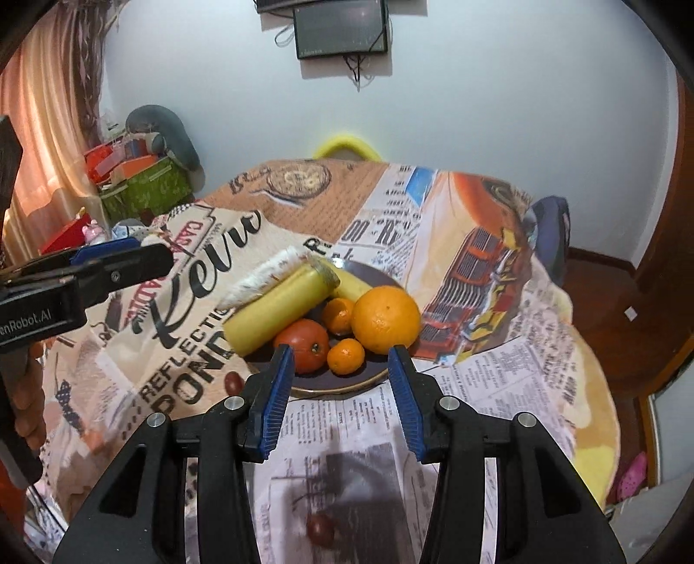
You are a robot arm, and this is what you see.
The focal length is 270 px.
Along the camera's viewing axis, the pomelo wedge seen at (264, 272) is 219 mm out.
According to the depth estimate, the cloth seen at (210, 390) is 229 mm from the camera.
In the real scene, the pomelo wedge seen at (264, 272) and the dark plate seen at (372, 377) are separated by 127 mm, point to point.
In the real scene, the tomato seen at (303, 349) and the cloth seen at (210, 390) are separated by 110 mm, point to point.
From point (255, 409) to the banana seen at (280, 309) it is 148 mm.
